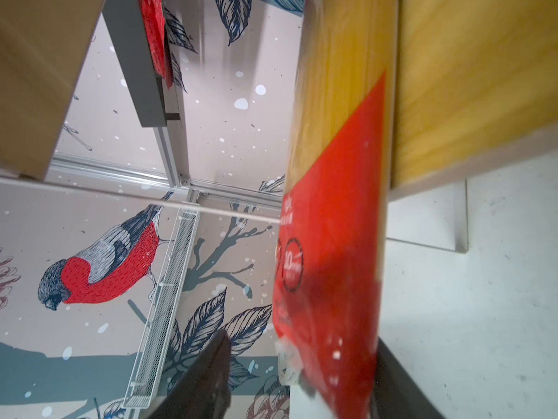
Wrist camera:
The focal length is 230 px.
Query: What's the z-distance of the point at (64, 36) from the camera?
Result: 144 mm
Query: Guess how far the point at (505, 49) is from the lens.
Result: 51 mm
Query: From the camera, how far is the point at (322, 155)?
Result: 93 mm
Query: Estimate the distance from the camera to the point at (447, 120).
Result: 64 mm
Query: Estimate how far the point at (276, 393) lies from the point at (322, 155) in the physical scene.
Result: 754 mm
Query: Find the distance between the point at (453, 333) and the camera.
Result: 209 mm
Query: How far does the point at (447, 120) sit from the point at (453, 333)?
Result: 228 mm
